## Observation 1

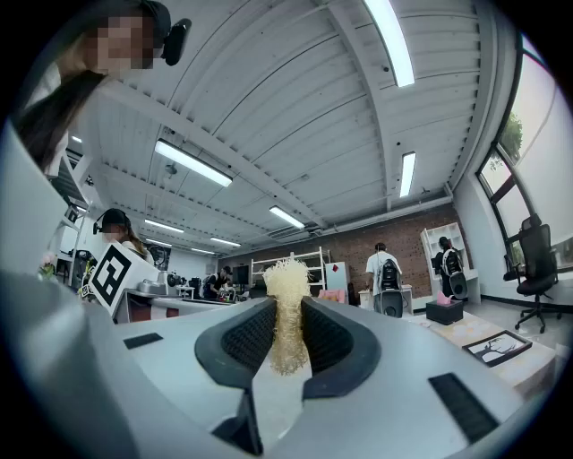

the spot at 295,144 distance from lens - 1.78m
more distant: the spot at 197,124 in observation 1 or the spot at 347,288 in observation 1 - the spot at 347,288 in observation 1
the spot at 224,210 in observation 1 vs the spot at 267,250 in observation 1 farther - the spot at 267,250 in observation 1
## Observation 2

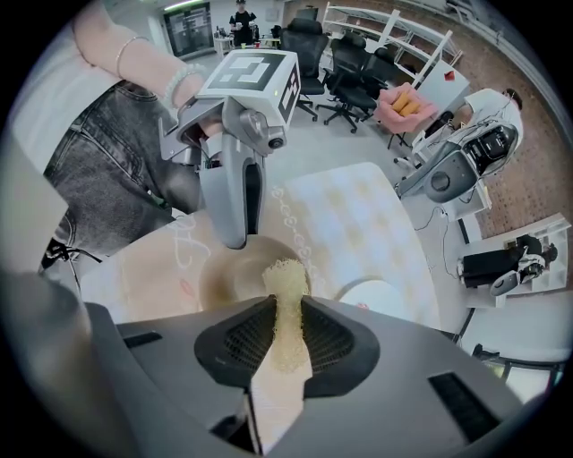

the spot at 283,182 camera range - 0.22m
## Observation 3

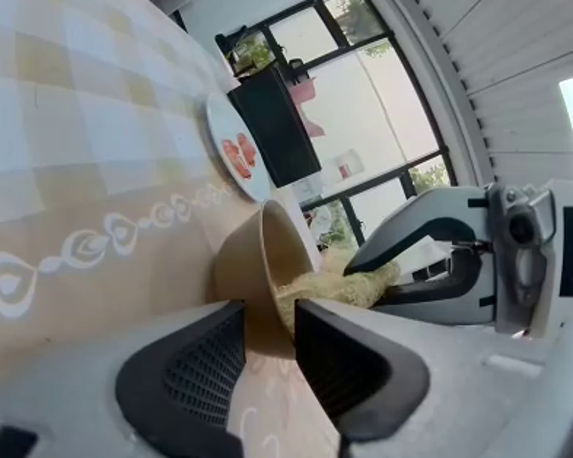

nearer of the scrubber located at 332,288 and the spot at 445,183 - the scrubber located at 332,288
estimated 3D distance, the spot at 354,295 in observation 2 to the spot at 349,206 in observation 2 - 0.15m
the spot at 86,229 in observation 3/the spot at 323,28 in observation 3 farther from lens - the spot at 323,28 in observation 3
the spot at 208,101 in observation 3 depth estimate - 0.20m
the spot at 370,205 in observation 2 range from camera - 0.23m
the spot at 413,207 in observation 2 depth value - 1.35m
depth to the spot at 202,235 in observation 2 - 0.18m
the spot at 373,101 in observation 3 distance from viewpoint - 2.44m
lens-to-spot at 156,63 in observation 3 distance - 0.14m
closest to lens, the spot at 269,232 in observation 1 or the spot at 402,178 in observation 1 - the spot at 402,178 in observation 1
